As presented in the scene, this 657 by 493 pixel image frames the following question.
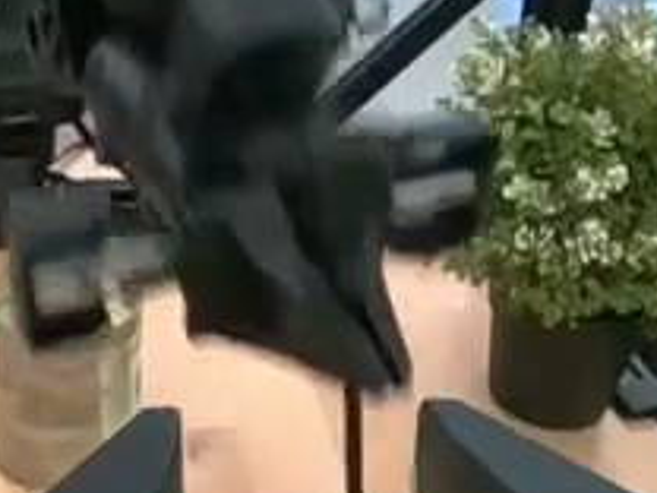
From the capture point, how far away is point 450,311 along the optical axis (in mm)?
666

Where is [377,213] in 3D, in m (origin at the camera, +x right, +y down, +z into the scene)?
(0.016, -0.011, 0.357)

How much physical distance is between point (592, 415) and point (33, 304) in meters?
0.343

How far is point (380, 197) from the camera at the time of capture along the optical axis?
360 mm

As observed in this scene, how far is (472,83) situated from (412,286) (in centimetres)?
20.1

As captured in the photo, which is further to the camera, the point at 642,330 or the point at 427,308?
the point at 427,308

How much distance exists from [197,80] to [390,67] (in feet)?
1.224

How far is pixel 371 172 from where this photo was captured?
362 millimetres

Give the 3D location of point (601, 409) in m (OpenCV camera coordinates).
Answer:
(0.143, 0.087, 0.567)

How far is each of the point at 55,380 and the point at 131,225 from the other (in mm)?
130

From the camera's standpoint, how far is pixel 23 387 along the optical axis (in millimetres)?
452

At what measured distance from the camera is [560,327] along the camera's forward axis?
51.4cm

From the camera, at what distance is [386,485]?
20.12 inches

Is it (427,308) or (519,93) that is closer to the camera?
(519,93)

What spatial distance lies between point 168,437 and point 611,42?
0.439 metres

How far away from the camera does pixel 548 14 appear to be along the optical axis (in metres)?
0.676

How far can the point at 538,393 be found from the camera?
21.79 inches

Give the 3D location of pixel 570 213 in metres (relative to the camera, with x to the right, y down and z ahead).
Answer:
(0.104, -0.014, 0.468)

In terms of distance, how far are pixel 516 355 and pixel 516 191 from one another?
0.111 meters

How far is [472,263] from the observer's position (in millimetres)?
496
